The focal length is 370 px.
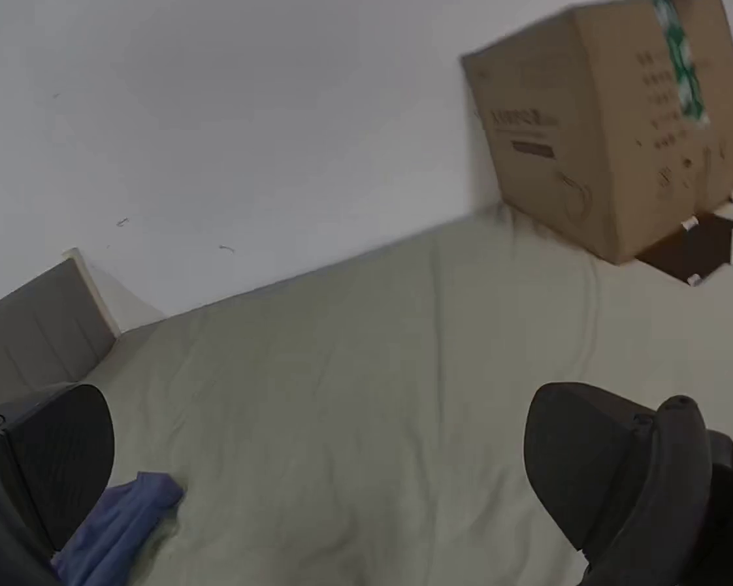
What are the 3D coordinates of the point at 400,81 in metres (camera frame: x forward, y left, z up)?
(0.988, -0.119, 0.624)

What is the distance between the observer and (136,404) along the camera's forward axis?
77.3cm

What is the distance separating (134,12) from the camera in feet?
2.541

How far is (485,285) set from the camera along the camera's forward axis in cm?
74.0

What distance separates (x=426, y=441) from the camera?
1.559 ft

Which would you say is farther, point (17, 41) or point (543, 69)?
point (17, 41)

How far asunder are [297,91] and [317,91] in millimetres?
60

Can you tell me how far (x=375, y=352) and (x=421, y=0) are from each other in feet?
3.314

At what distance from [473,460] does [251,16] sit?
1.196 meters

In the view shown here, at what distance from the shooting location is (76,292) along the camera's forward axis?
106.4cm

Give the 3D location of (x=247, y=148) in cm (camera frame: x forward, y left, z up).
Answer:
(102.8, 36.0, 43.5)

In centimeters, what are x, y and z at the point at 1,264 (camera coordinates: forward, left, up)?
(109.0, 158.1, 2.6)

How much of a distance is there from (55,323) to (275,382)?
0.846 m

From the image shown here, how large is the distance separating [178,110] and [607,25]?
3.764ft

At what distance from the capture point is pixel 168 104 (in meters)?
0.933

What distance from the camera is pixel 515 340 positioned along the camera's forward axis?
571 millimetres

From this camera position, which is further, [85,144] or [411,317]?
[85,144]

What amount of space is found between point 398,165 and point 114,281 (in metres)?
1.110

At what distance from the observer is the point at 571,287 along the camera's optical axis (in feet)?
2.014

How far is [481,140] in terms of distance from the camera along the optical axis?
1.091 m

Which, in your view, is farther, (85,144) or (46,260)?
(46,260)
